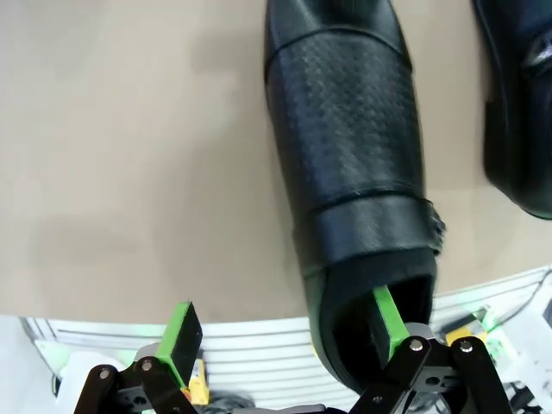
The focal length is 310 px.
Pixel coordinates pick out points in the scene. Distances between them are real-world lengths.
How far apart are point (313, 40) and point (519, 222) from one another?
0.27 metres

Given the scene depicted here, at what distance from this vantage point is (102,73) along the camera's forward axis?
6.14 inches

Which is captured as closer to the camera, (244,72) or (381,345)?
(381,345)

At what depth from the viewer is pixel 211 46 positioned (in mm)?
160

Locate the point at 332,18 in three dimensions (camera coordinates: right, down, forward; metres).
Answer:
(0.026, -0.089, 0.125)

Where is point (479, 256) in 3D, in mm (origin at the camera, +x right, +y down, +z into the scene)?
(190, 42, 251)

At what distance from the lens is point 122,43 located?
0.15 meters

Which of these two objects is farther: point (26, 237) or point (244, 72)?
point (26, 237)

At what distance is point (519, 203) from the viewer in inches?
7.15

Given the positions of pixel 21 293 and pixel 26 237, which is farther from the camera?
pixel 21 293

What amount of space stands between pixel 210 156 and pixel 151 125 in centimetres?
4.1

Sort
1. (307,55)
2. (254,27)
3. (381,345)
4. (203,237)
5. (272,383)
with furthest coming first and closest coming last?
(272,383)
(203,237)
(254,27)
(307,55)
(381,345)

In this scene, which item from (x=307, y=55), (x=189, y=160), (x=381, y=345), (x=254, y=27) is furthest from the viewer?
(x=189, y=160)

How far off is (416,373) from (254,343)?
1.322ft

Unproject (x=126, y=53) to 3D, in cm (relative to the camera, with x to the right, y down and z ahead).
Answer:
(-8.9, -9.3, 15.4)

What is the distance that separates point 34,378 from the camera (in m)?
1.11

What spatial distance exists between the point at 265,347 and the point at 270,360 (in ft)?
0.12

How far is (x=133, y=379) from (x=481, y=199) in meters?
0.27

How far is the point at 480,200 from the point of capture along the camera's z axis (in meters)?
0.23

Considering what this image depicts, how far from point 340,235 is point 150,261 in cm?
14.9

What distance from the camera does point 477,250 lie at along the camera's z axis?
0.812 feet

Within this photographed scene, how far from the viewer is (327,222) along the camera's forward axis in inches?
4.91

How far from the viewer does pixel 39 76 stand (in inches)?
5.80
